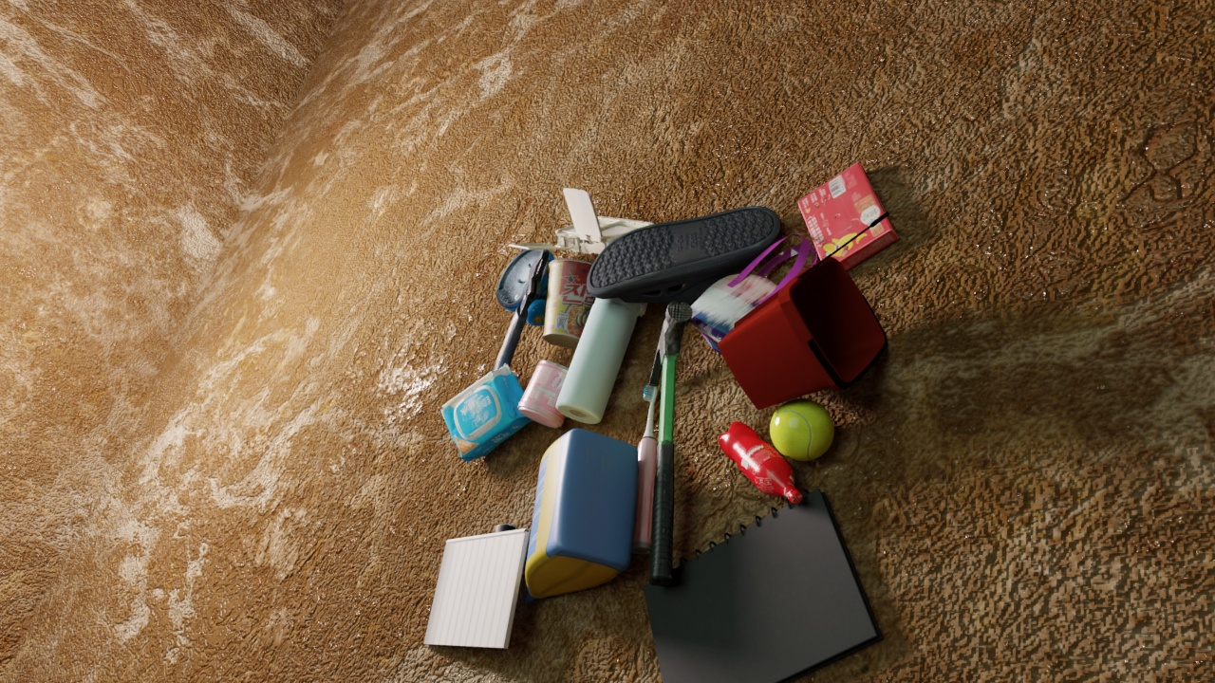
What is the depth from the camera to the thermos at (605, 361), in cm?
119.6
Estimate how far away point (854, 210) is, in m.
1.032
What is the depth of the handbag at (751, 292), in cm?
105.5
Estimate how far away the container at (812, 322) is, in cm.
88.6
